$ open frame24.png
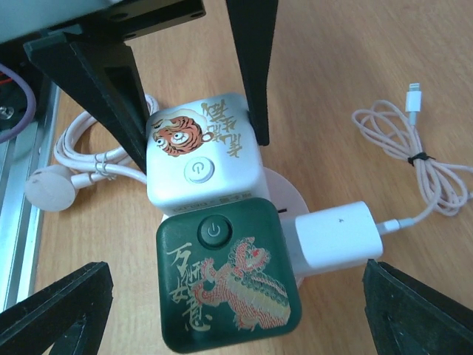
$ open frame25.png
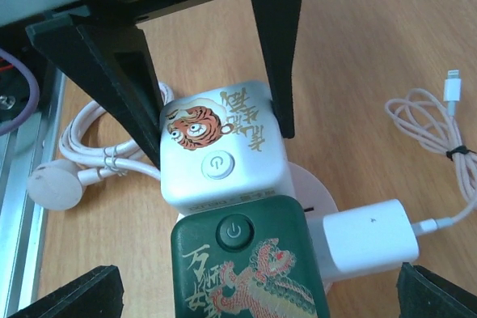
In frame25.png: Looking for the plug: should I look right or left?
Right
